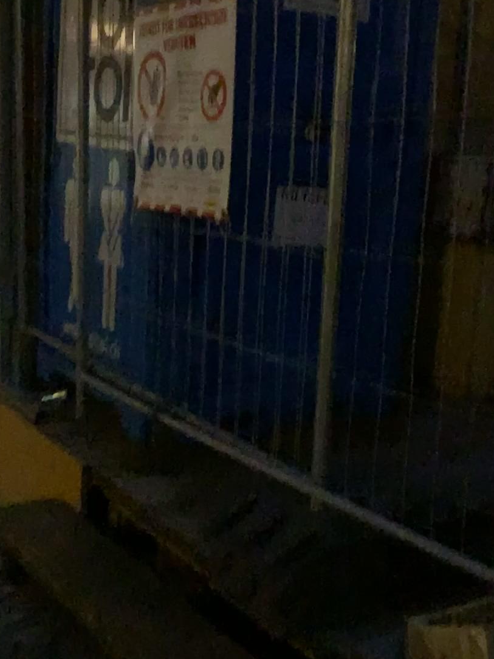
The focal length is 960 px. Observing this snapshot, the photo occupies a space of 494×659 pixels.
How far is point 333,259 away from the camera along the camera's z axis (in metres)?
2.33

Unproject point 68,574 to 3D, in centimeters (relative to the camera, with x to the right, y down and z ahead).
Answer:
(-53, 74, 295)

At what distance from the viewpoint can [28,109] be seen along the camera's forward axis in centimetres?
419

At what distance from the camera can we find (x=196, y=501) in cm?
296

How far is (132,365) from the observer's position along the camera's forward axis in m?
3.50

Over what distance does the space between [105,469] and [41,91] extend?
5.66 ft

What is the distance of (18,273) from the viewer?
440 centimetres

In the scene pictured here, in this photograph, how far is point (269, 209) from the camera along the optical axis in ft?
8.39

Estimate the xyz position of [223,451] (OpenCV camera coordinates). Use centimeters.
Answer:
(-7, 36, 283)

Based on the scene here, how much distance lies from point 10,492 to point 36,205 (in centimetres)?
124

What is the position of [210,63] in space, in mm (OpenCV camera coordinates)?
(-104, -750, 2720)

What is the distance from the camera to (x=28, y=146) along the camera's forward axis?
4222mm

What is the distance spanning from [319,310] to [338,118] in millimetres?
461

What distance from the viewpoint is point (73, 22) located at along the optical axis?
12.4 feet

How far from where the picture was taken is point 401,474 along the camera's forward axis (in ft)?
9.85
